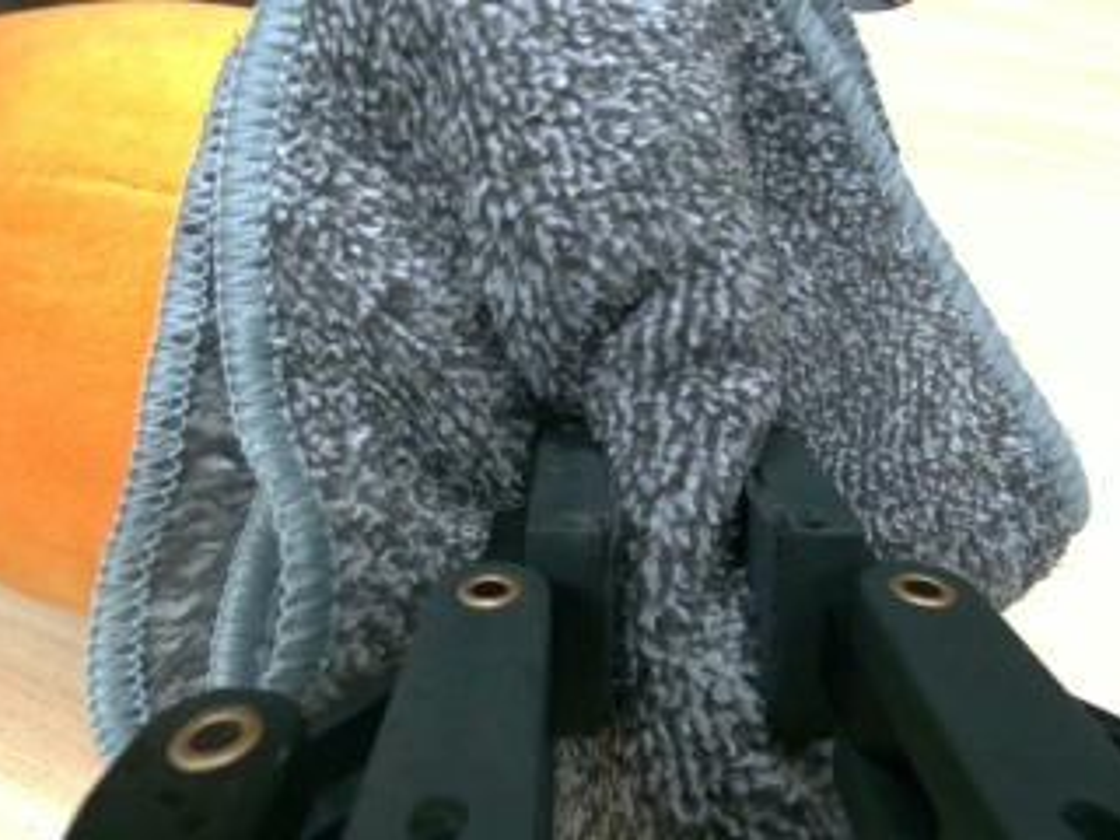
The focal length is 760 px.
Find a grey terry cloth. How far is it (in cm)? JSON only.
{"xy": [551, 204], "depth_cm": 8.4}
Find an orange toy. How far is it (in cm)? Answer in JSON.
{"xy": [5, 306], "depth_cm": 8.9}
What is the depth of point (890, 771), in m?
0.07
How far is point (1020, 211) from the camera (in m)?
0.22
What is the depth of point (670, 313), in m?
0.09
